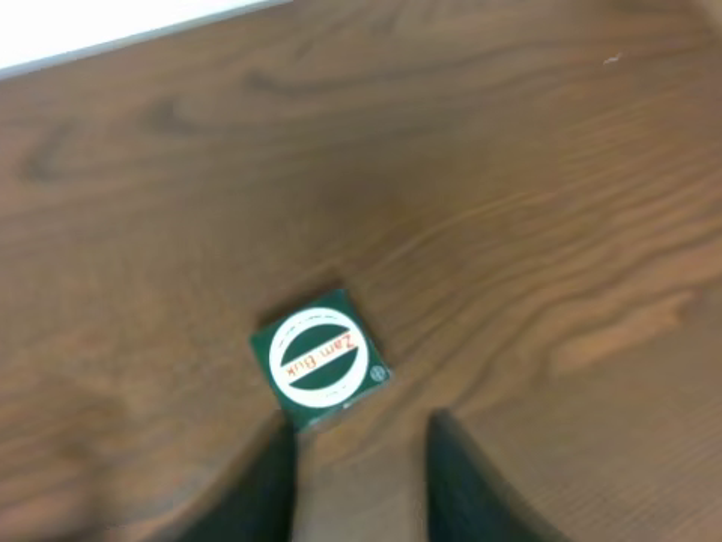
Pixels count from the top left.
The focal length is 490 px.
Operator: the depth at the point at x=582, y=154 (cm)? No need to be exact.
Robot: 36 centimeters
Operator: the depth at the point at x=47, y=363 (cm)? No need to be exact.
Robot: 30 centimeters
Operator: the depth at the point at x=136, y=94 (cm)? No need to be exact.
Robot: 36 centimeters
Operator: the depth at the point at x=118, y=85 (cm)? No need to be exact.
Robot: 36 centimeters
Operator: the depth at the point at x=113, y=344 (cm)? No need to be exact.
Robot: 30 centimeters
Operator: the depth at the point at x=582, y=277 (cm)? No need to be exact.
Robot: 33 centimeters
